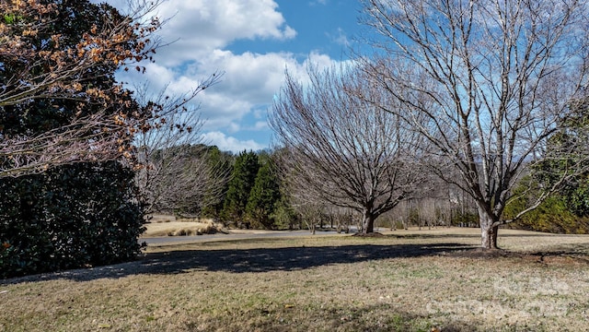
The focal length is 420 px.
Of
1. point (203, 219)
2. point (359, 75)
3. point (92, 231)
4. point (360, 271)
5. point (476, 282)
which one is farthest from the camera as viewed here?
point (203, 219)

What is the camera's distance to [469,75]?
902cm

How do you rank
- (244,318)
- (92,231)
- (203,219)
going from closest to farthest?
(244,318)
(92,231)
(203,219)

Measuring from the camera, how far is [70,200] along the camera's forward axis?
28.9ft

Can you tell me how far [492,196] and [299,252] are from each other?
16.7 feet

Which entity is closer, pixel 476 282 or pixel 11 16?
pixel 11 16

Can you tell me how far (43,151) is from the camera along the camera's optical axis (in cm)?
387

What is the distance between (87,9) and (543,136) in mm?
9545

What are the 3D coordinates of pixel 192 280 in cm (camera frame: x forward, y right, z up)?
(696, -171, -192)

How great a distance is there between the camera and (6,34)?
3.96 metres

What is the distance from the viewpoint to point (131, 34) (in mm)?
3967

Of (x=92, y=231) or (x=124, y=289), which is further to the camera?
(x=92, y=231)

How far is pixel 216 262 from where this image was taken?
9.34m

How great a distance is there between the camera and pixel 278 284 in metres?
6.42

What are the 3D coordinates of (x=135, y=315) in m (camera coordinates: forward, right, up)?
(4.94, -1.89, -1.78)

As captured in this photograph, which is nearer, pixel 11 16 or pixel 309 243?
pixel 11 16

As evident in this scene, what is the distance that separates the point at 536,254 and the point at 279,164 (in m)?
12.3

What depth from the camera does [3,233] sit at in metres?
7.84

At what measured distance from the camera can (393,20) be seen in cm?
937

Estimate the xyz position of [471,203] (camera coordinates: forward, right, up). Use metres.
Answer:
(29.30, 12.50, -2.63)

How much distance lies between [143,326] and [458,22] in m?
8.44

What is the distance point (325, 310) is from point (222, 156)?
29224mm

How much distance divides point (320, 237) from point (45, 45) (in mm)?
15137
